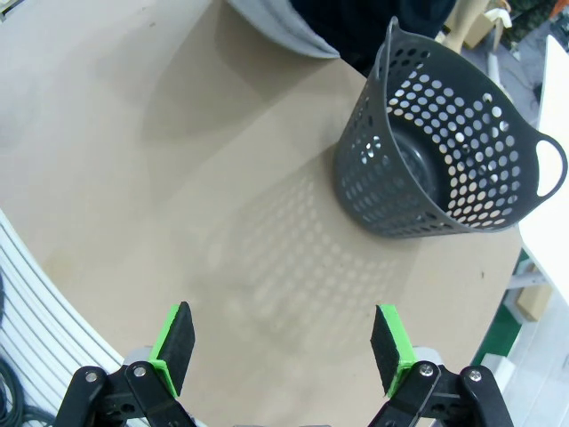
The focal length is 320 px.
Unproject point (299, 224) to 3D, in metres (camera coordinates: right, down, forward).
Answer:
(0.019, 0.005, 0.443)

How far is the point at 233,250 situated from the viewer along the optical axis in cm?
41.7

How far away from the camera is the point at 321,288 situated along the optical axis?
430 millimetres

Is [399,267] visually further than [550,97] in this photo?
No

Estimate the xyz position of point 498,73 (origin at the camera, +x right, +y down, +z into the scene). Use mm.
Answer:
(1610, -1112, 1876)

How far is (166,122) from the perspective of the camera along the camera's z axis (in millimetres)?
437

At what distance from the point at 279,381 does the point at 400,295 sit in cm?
21.4

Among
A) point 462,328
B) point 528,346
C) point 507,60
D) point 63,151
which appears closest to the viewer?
point 63,151

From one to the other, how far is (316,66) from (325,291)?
1.221 feet

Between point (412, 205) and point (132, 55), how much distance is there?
48.6 centimetres

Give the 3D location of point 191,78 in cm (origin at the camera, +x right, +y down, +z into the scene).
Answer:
(-14.8, -22.4, 46.1)

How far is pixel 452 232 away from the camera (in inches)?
12.22

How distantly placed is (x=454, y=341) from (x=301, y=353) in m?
0.263

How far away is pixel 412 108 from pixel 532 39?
3.534 meters

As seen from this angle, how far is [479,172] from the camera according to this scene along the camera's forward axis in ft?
1.318

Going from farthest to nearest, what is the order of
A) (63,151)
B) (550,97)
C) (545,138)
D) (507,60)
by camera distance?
(507,60), (550,97), (63,151), (545,138)

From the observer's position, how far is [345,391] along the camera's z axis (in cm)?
40.5

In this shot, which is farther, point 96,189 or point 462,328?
point 462,328

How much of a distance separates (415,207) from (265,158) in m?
0.231

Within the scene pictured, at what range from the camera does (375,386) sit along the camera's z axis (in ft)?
1.361

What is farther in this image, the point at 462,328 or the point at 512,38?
the point at 512,38

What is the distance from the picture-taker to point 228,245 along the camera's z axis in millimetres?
417

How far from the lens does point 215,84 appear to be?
467 mm
